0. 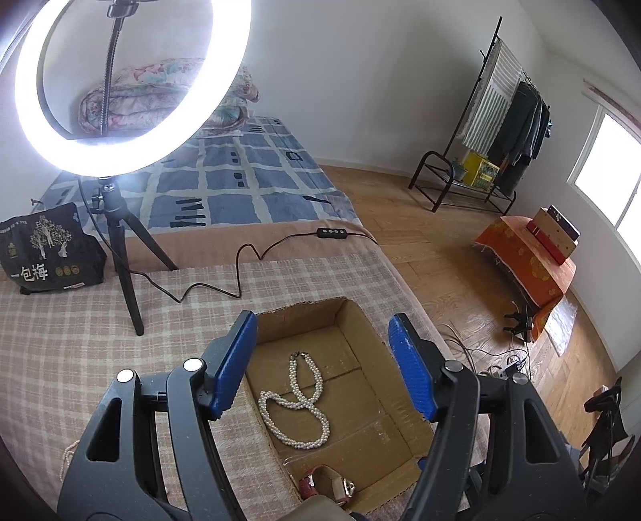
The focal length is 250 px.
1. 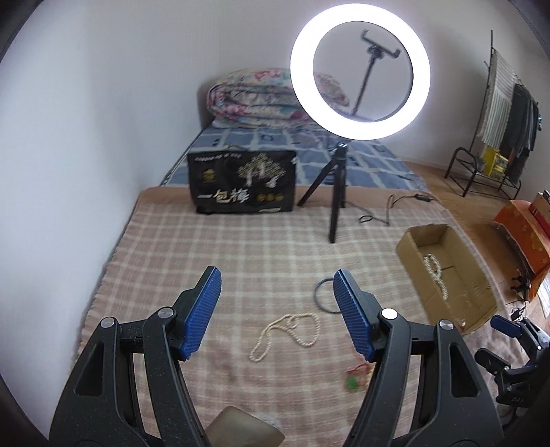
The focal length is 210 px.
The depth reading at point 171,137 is 67.0 centimeters.
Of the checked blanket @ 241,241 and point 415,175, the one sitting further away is point 415,175.
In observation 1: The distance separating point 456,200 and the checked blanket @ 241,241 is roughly 180.7 centimeters.
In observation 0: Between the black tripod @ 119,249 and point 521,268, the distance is 173.4 centimeters.
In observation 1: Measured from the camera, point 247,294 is 33.3 centimeters away.
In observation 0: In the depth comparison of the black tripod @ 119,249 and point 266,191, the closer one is the black tripod @ 119,249.
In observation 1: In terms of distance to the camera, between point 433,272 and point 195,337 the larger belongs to point 433,272.
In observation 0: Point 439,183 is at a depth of 216.3 centimeters.
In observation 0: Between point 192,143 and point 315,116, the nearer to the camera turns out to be point 192,143.
